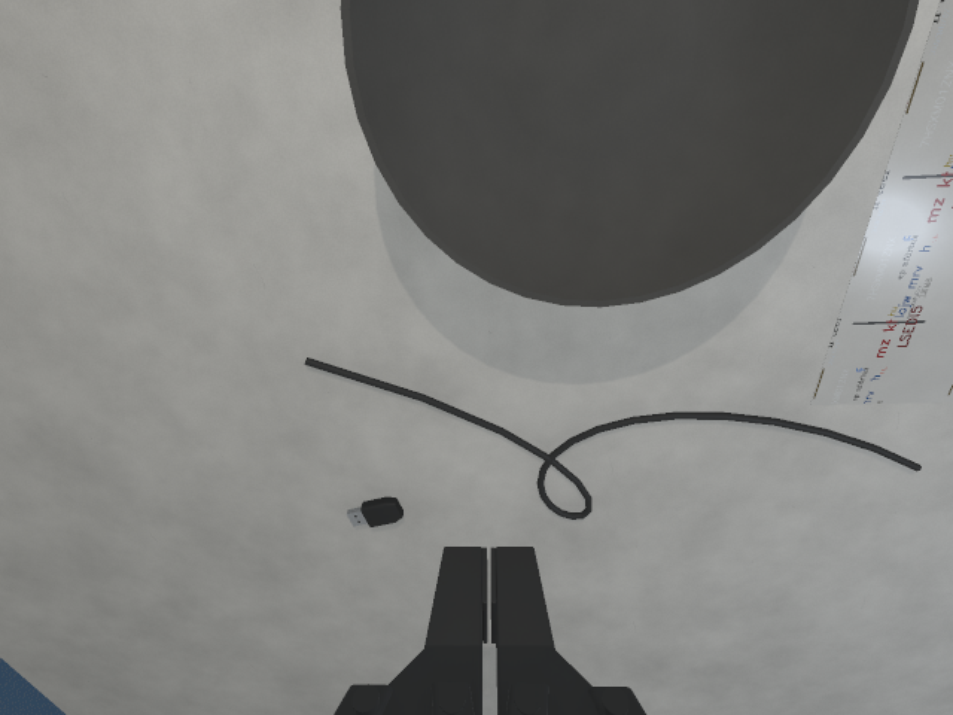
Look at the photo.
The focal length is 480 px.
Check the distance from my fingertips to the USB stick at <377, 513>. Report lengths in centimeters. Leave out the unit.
21.8

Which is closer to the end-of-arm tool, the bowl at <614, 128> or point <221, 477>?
bowl at <614, 128>

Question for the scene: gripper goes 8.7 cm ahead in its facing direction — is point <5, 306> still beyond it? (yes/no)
Yes

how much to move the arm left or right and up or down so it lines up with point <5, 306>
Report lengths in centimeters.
26.8 left and 0.1 up

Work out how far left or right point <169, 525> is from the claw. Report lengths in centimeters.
22.6 left

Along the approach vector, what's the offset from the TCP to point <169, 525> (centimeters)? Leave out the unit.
16.4

